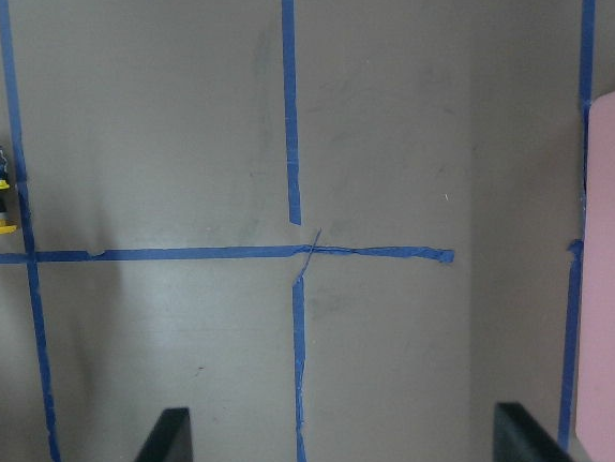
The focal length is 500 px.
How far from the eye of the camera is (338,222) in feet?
1.405

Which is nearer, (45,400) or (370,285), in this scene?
(370,285)

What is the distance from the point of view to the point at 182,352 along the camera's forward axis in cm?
45.7

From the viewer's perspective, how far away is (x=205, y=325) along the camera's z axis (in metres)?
0.451

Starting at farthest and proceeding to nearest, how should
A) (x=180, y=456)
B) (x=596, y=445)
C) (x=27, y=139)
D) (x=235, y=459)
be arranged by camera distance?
(x=235, y=459), (x=27, y=139), (x=596, y=445), (x=180, y=456)

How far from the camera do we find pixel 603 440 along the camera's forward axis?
38.7 centimetres

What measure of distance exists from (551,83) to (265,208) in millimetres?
253

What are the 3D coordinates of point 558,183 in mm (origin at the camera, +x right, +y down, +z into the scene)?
(207, -39, 412)

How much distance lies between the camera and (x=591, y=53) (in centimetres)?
39.4

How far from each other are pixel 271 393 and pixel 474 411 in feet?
0.606

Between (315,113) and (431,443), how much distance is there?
1.036 feet

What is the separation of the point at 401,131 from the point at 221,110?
151 millimetres

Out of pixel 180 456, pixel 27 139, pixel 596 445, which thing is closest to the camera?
pixel 180 456

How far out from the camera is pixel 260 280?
0.441 metres

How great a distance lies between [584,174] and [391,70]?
0.179 m

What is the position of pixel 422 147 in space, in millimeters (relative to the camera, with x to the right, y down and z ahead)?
(95, -69, 414)

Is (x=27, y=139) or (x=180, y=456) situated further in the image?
(x=27, y=139)

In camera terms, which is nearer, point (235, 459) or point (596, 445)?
point (596, 445)

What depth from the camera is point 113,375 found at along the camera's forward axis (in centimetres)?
46.6

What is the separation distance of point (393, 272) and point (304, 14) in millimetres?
226

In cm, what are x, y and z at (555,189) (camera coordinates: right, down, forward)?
(20.5, -3.4, 41.3)

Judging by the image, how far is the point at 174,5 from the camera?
40.6 centimetres

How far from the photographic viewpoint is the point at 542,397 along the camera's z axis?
444 mm
